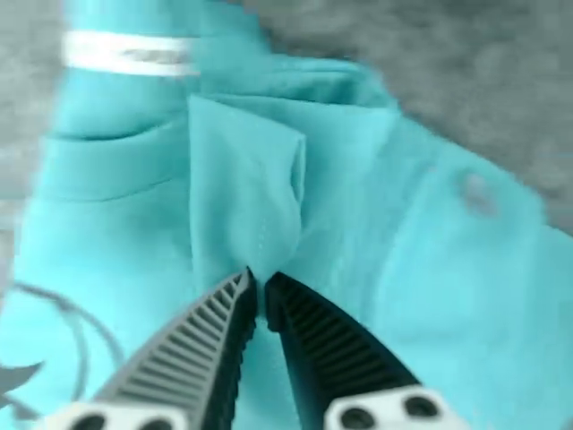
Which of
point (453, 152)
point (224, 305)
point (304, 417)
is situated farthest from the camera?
point (453, 152)

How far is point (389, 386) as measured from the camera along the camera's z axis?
81 millimetres

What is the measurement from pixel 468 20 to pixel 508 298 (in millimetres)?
94

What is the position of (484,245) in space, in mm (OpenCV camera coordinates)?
(69, 10, 139)

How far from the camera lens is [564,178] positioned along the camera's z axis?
0.443ft

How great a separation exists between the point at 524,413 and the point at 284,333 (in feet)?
0.341

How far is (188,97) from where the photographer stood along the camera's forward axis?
13.1 cm

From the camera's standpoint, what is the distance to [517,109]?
0.133 metres

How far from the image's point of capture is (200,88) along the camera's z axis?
13.1 centimetres

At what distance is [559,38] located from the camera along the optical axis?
0.419 ft

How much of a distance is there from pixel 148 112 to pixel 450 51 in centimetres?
10.0

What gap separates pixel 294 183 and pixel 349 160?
1.9 cm

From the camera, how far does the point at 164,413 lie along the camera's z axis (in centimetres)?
7.2

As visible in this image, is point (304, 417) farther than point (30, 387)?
No

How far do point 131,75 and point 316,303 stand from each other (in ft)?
0.301

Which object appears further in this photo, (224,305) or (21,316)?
(21,316)

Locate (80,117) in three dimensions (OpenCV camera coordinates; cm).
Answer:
(-6.7, -3.2, 13.2)

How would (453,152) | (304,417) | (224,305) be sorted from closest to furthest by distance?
1. (304,417)
2. (224,305)
3. (453,152)

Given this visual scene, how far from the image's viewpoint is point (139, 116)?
0.132m

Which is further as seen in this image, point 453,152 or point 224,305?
point 453,152

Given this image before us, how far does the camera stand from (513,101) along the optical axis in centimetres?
13.2

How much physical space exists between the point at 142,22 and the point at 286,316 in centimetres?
10.0

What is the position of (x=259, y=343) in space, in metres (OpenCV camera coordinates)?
(-0.008, 0.043, 0.136)
